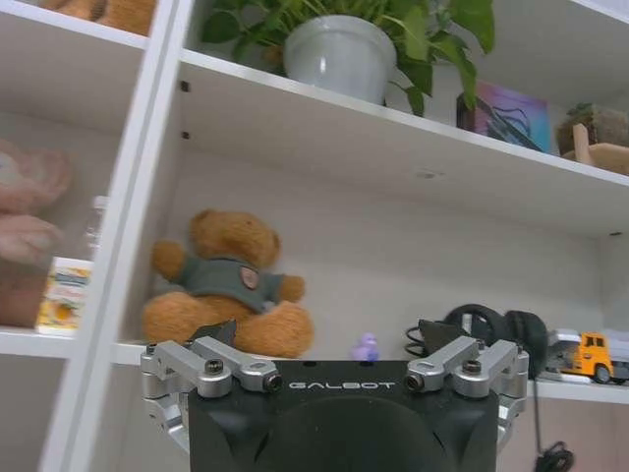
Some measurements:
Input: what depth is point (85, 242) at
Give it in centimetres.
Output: Looks like 48.8 cm.
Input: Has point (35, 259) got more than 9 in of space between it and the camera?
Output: yes
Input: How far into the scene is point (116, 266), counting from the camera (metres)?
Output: I'd say 0.386 m.
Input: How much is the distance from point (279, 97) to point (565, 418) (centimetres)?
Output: Around 83.2 cm, point to point.
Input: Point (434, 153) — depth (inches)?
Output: Point (434, 153) sits about 23.4 in away.
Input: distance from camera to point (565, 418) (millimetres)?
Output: The camera is 779 mm from point (565, 418).
